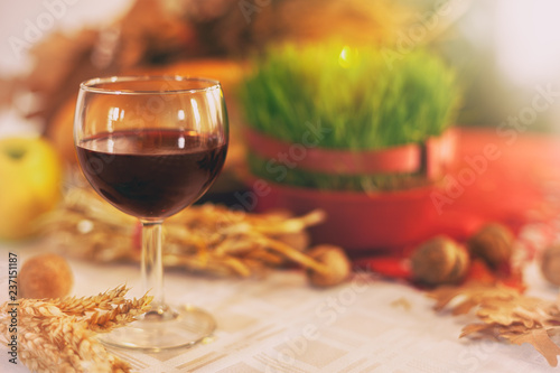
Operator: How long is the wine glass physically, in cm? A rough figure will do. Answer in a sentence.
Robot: The length of the wine glass is about 16 cm.
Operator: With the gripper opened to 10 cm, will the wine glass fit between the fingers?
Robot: Yes
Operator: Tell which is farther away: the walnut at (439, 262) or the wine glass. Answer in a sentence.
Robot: Between the wine glass and the walnut at (439, 262), the one that lies farther from the camera is the walnut.
